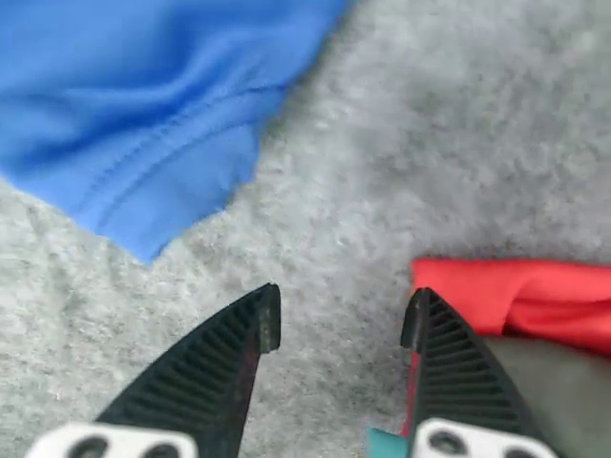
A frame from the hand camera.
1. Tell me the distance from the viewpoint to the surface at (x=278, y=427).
approximately 8.6 inches
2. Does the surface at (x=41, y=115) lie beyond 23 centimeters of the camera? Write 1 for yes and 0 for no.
0
